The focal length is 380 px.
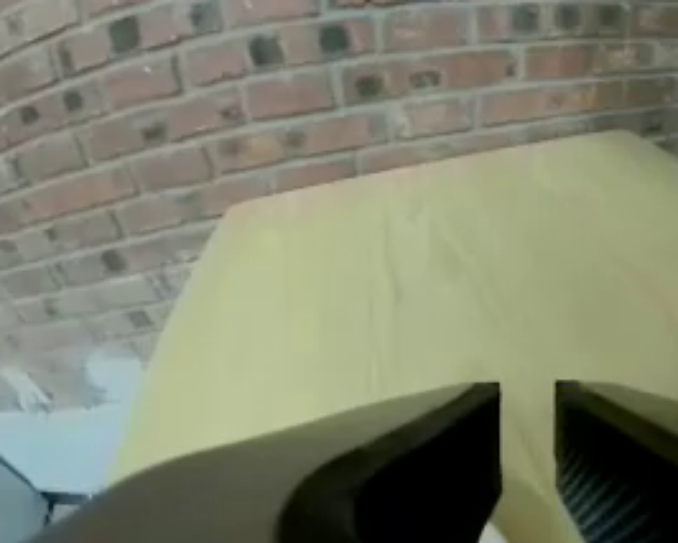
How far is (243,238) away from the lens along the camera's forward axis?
48.6cm

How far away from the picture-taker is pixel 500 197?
398mm

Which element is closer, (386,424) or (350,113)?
(386,424)

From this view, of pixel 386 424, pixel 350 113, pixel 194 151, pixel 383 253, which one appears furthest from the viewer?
pixel 194 151

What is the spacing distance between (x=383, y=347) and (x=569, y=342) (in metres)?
0.13

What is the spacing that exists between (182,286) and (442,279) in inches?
19.22

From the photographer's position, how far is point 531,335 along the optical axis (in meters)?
0.25

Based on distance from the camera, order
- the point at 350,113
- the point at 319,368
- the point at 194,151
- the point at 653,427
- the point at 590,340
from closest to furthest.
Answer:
the point at 653,427 < the point at 590,340 < the point at 319,368 < the point at 350,113 < the point at 194,151

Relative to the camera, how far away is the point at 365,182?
1.714 feet

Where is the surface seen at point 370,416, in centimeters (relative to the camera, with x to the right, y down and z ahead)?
(0.6, 3.5, 9.5)

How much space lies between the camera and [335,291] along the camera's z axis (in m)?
0.36

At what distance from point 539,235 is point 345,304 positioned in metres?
0.19

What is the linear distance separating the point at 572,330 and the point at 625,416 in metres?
0.19

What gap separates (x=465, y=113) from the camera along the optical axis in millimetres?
481

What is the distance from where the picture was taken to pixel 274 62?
0.46 m

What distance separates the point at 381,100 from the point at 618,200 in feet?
1.07

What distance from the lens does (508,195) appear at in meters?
0.40

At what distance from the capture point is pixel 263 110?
0.50 metres

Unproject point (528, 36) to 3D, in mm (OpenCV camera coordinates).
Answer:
(228, -313, 405)

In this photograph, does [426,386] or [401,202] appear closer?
[426,386]

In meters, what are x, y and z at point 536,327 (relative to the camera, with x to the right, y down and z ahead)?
(0.134, 0.045, 0.250)

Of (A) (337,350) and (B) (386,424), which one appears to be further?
(A) (337,350)

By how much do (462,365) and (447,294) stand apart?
0.240 feet
